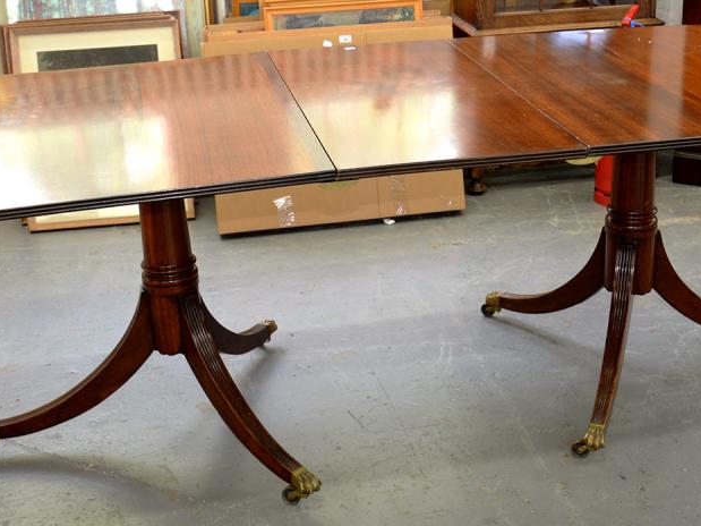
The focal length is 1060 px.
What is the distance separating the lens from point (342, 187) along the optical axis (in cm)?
379

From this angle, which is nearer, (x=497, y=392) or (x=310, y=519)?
(x=310, y=519)

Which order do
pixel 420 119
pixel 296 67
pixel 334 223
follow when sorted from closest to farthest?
pixel 420 119
pixel 296 67
pixel 334 223

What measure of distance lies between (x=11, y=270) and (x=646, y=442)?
2171 millimetres

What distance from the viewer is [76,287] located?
3389 mm

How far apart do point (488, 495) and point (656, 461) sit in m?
0.39

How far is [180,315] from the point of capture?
2.30 m

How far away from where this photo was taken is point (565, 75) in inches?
93.5

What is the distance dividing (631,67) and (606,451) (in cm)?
87

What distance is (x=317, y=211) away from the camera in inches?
150

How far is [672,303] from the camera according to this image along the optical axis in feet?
8.61

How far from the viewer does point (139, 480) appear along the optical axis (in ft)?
7.70

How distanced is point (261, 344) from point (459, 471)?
2.66 feet

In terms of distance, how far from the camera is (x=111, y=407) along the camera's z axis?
2.66m

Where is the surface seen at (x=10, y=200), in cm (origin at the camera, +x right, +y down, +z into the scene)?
(-53, -10, 170)

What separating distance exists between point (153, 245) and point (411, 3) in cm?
206

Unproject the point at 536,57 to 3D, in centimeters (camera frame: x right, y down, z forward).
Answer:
(45, -50, 257)

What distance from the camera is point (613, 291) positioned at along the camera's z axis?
252 cm

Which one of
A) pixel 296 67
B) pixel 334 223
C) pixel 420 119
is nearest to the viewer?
pixel 420 119

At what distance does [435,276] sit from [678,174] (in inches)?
53.4

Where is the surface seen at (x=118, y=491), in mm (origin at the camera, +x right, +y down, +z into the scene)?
(-497, 490, 2311)

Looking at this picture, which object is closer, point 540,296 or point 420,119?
point 420,119
